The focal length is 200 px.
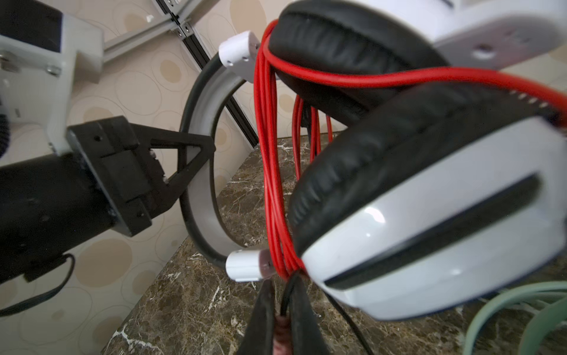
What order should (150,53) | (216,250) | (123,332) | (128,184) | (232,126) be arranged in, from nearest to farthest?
(128,184) < (216,250) < (123,332) < (150,53) < (232,126)

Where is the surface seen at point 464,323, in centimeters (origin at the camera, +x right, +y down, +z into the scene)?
(19.3, 14.8, 21.1)

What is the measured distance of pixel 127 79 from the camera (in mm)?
504

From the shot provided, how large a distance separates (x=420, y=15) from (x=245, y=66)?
0.124m

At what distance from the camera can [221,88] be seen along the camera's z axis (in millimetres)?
183

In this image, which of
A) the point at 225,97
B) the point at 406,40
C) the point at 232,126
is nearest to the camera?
the point at 406,40

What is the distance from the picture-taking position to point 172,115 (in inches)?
23.14

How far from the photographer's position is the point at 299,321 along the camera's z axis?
67mm

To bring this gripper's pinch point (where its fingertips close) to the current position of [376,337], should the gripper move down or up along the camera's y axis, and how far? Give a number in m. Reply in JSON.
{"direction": "down", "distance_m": 0.131}

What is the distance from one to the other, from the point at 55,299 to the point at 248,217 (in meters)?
0.429

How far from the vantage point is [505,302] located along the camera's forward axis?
0.589 ft

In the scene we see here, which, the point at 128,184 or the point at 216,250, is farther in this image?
the point at 216,250

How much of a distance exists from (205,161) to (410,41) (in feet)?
0.593

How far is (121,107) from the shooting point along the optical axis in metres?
0.496

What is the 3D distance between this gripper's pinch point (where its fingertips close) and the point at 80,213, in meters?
0.125

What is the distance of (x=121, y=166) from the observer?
115 mm

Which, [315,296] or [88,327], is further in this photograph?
[88,327]

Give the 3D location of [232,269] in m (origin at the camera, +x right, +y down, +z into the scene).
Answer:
(-0.035, 0.061, 0.138)

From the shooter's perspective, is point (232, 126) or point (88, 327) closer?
point (88, 327)

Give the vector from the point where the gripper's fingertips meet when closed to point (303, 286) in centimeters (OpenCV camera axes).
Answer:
(1.0, -0.6, -0.9)

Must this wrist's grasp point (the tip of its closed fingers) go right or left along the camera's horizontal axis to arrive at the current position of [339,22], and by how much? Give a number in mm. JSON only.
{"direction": "right", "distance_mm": 20}

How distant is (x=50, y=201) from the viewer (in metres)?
0.108

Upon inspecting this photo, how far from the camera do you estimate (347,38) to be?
2.54 inches

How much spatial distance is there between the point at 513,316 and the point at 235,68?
1.136 ft

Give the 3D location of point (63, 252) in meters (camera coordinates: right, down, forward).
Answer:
(-0.134, 0.044, 0.121)

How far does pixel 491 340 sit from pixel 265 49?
1.035 feet

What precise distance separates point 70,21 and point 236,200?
0.465 metres
